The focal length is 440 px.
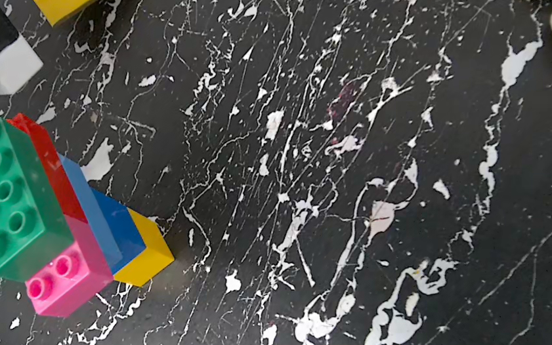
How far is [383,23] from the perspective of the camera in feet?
1.039

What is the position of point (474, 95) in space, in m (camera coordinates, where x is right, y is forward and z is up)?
(0.114, 0.285, 0.040)

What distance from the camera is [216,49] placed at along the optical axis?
34.7cm

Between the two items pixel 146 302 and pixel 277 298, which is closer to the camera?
pixel 277 298

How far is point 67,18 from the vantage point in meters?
0.378

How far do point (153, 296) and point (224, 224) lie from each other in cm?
6.9

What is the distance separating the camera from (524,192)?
0.260 meters

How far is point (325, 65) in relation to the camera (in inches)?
12.51

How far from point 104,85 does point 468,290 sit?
30.3 centimetres

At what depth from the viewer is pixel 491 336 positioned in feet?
0.781

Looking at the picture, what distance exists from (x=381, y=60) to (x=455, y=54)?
43mm

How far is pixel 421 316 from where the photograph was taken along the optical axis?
0.817 ft

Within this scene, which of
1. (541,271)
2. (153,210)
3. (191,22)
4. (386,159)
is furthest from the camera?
(191,22)

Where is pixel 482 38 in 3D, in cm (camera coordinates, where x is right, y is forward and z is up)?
(12.1, 29.6, 7.2)

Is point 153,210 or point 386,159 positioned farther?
point 153,210

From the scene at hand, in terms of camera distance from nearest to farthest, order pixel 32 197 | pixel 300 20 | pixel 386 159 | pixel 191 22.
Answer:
pixel 32 197
pixel 386 159
pixel 300 20
pixel 191 22

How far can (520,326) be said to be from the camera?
237 millimetres

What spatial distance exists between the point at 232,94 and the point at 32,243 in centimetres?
19.2

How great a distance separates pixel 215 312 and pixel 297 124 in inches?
5.11

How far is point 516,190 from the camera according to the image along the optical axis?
261 mm

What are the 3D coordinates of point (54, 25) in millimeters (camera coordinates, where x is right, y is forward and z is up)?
(-191, 375, 116)

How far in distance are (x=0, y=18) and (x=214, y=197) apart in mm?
158

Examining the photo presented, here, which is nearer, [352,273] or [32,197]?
[32,197]
